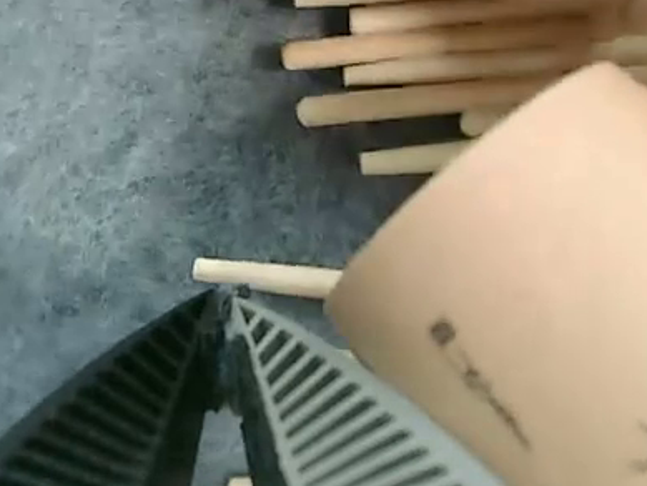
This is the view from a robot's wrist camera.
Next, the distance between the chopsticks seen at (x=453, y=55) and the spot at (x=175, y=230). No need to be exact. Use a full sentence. The Euclidean distance from the chopsticks seen at (x=453, y=55) to the spot at (x=175, y=230) measures 64 millimeters.
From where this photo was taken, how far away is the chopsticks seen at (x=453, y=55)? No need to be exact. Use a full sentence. In this image, the depth of the chopsticks seen at (x=453, y=55) is roughly 145 millimeters.
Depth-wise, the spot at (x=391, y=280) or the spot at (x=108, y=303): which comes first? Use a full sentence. Of the spot at (x=108, y=303) and the spot at (x=391, y=280), the one nearer the lens is the spot at (x=391, y=280).
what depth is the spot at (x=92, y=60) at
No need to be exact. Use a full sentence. In this image, the depth of the spot at (x=92, y=60) is roughly 152 millimeters.
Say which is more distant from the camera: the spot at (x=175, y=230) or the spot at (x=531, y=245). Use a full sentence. Of the spot at (x=175, y=230) and the spot at (x=531, y=245), the more remote from the camera is the spot at (x=175, y=230).
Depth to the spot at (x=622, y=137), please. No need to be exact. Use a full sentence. The image puts the spot at (x=622, y=137) at a depth of 96 millimeters.
